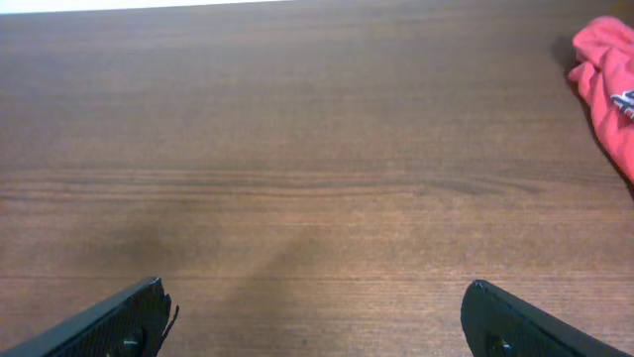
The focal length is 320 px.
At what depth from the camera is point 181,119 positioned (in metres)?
0.344

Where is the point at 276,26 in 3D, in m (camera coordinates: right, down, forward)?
(-0.056, -0.226, 0.479)

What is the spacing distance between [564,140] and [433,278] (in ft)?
0.660

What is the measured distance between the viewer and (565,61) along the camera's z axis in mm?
384

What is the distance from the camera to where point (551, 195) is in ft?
0.850

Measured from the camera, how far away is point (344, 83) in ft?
1.224

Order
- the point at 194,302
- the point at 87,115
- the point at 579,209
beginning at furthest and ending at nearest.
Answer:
the point at 87,115 > the point at 579,209 > the point at 194,302

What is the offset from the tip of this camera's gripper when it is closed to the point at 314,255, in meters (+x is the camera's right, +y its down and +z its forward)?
(0.000, 0.022, 0.140)

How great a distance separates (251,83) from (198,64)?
90 mm

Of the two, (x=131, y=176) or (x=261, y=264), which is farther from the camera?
(x=131, y=176)

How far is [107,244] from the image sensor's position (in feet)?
0.815

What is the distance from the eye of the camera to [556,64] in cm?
38.2

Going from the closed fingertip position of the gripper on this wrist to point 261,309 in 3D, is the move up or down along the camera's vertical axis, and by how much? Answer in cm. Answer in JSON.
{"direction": "down", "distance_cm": 5.2}

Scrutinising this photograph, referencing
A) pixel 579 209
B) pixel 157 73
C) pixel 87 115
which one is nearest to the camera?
pixel 579 209

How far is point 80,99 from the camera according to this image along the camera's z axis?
378 mm

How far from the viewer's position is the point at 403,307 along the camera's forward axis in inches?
8.17

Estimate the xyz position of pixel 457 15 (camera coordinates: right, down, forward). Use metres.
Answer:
(0.214, -0.243, 0.477)

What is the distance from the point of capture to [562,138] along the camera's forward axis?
30.1 centimetres

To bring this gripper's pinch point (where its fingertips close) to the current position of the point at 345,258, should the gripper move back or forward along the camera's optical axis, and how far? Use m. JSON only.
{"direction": "forward", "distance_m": 0.137}

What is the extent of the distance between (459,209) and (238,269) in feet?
0.577

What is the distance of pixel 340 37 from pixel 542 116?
26.7 cm

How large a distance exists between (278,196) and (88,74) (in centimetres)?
33.5

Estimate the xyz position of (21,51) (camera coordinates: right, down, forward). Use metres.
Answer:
(-0.426, -0.184, 0.464)

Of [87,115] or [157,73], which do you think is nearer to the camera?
[87,115]

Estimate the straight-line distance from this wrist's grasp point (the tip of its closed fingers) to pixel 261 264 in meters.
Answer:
0.145

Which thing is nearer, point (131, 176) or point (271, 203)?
point (271, 203)

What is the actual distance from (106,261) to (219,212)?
0.291 ft
